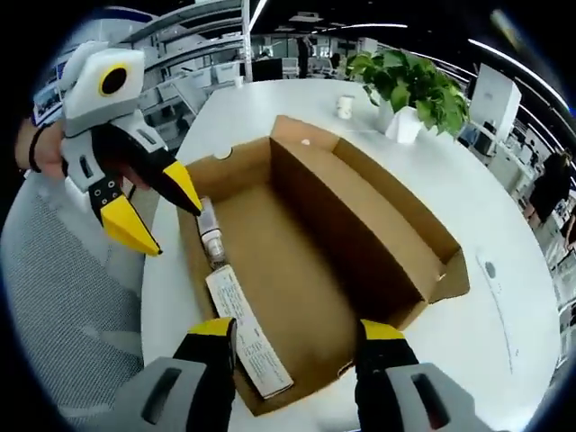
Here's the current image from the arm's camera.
- For this image, determine the depth of pixel [210, 234]. Round it.
- 23 cm
- depth of pixel [163, 259]
Round it.
- 23 cm
- Based on this photo, what's the distance between pixel [161, 277] and pixel [163, 259]? Round it.
- 3 cm
- I want to know how far pixel [199, 259] is from the camera. Round it.
- 18 cm
- Which is closer to where the photo was taken from, pixel [145, 142] or pixel [166, 278]?
- Pixel [145, 142]
- depth from camera for pixel [252, 188]
Round it.
- 32 cm
- Checking: how far is pixel [161, 277] from my camera right now? Round it.
- 22 cm
